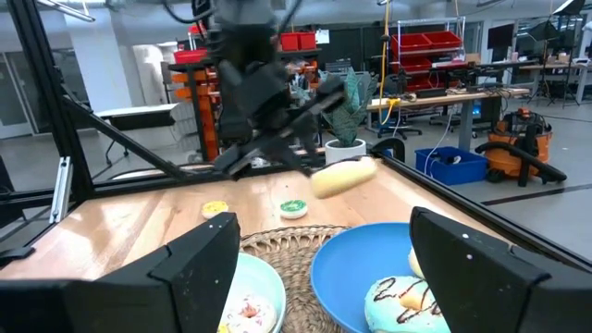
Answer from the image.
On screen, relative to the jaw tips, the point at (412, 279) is lower.
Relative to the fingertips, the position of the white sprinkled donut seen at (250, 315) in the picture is lower.
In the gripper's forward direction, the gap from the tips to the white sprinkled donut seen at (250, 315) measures 12.0 cm.
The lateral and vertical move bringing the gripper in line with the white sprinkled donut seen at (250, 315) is 5.6 cm left and 17.5 cm down.
